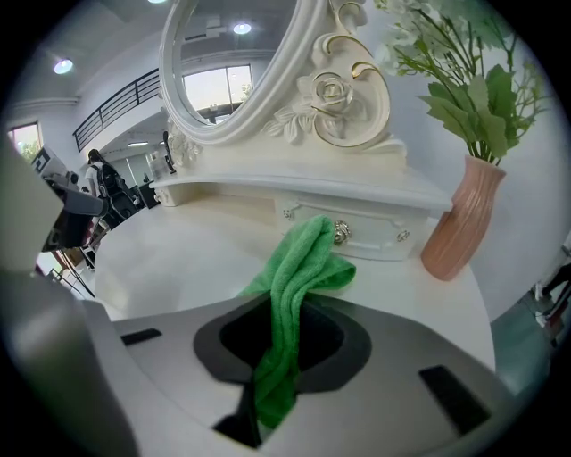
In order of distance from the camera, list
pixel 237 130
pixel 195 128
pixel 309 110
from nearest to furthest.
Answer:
pixel 309 110
pixel 237 130
pixel 195 128

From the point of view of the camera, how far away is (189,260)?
0.17 metres

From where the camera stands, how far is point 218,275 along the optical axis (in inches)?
5.78

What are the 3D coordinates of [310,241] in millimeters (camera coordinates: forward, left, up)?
(98, -19, -11)

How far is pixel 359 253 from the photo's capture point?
0.14m

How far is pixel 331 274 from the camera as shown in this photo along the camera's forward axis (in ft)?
0.32

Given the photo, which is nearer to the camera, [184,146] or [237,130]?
[237,130]

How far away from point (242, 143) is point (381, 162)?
26.9 centimetres

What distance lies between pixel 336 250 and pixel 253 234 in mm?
124

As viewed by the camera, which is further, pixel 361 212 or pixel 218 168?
pixel 218 168

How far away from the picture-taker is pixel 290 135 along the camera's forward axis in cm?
21.0

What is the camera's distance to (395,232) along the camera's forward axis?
0.356ft

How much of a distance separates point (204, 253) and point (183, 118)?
1.351ft

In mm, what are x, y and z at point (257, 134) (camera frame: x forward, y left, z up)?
(235, 54, 183)

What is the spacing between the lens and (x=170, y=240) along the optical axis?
8.47 inches

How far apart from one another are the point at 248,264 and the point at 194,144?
41.4 cm

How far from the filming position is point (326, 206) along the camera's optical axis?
4.94 inches

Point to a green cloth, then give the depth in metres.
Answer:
(294, 295), 0.086 metres
